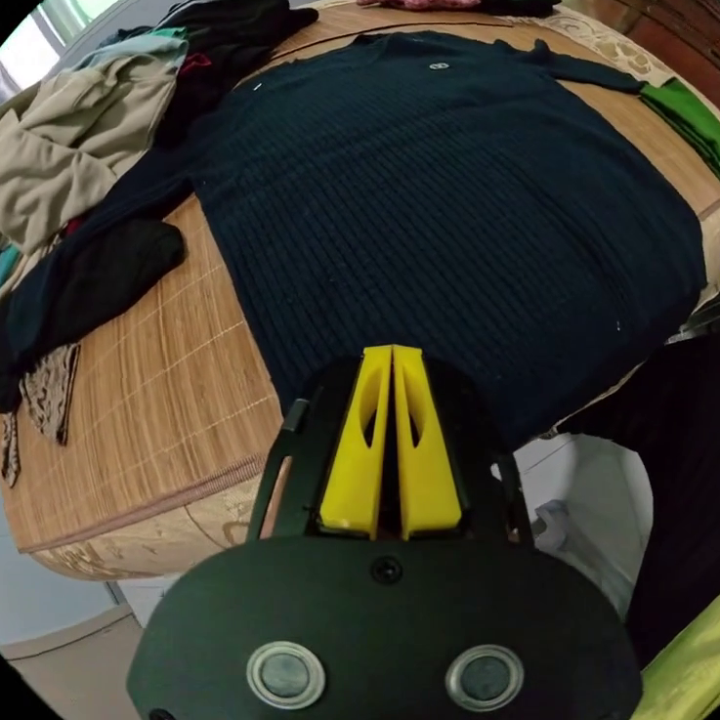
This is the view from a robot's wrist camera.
### how far away is point <277, 265> from the camera in this shot
[metres] Number only.
0.259

### Estimate the distance between the camera and point <281, 379>. [metres] Number only.
0.230

### Along the viewing direction, how far away is point <250, 273>? [metres] Number only.
0.262

### Give me the depth of point <268, 431>. [metres] Number only.
0.232

